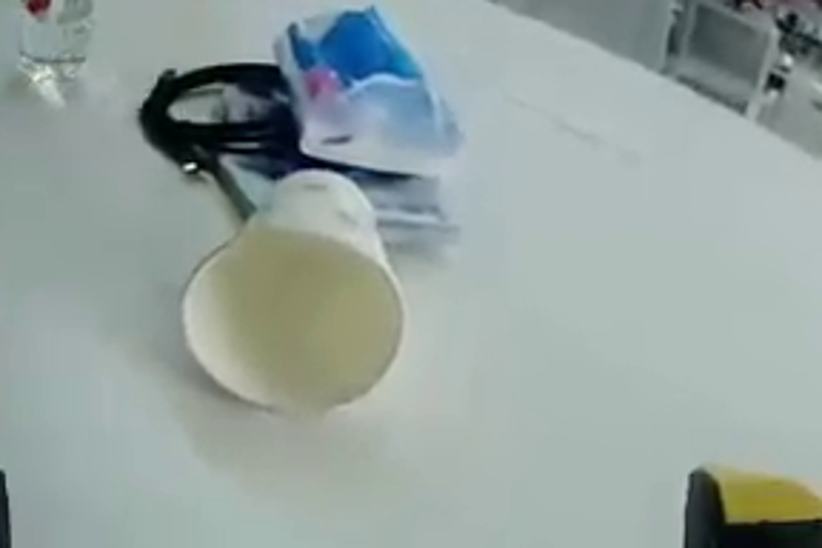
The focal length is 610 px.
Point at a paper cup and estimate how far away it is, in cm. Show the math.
Pixel: (295, 312)
Endpoints: (238, 235), (381, 378)
Size in pixels = √((381 − 238)² + (378 − 235)²) = 202 px
Actual size ≈ 6.8 cm
Distance = focal length × actual size / size in pixels = 610 × 6.8 / 202 = 20.5 cm
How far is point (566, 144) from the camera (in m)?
0.53
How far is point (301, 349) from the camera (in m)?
0.20
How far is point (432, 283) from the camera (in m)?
0.30
